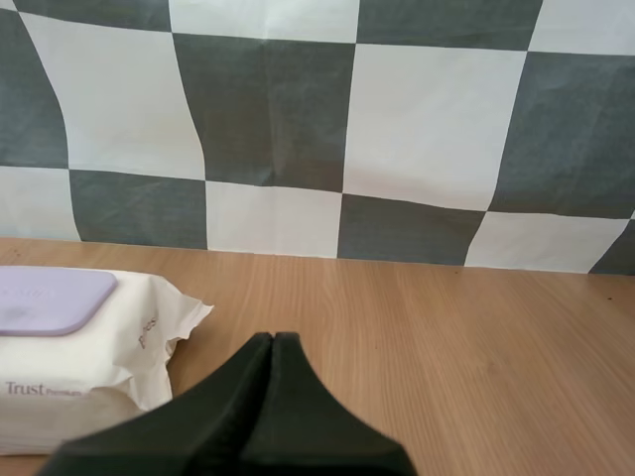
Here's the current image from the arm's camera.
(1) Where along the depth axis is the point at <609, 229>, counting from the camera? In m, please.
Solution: 0.421m.
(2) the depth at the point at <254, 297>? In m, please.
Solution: 0.374m.
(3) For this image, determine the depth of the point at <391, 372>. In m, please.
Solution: 0.292m.
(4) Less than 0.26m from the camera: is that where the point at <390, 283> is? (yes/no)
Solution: No.
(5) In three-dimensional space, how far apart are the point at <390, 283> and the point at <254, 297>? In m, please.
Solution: 0.144m.
